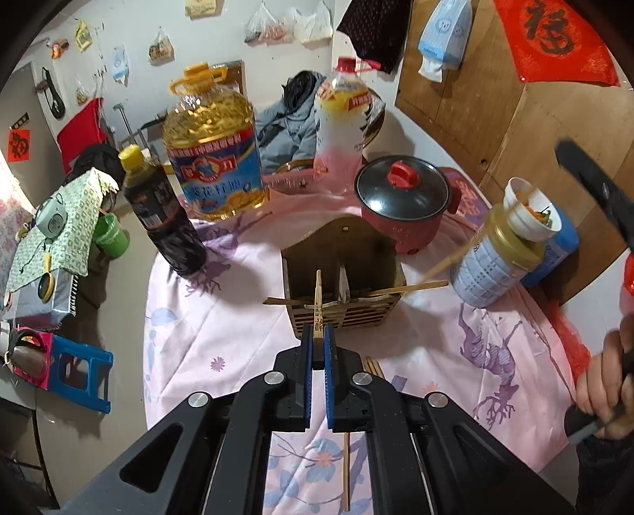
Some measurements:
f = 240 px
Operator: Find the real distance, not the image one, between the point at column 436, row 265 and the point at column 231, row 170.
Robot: 42.6 cm.
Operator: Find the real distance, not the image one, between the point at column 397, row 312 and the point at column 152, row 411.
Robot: 46.0 cm.
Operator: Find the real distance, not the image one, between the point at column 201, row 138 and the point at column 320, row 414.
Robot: 45.5 cm.
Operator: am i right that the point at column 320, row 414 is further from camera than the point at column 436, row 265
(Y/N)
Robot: N.
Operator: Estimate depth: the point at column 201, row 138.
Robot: 30.6 cm.
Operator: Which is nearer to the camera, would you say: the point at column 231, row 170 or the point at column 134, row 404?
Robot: The point at column 231, row 170.
